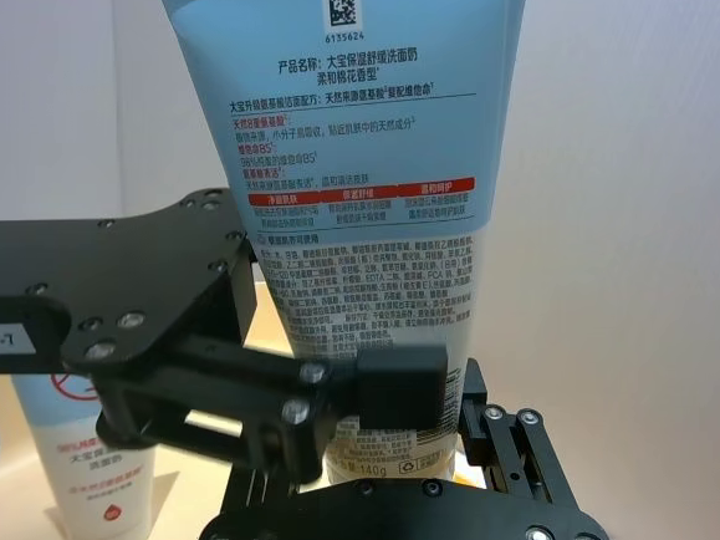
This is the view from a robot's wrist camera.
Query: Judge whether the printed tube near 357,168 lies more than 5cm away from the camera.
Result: Yes.
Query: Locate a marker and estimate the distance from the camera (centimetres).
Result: Not in view.
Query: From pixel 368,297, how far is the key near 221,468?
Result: Not in view.
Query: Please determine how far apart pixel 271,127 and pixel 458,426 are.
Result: Approximately 10.5cm.
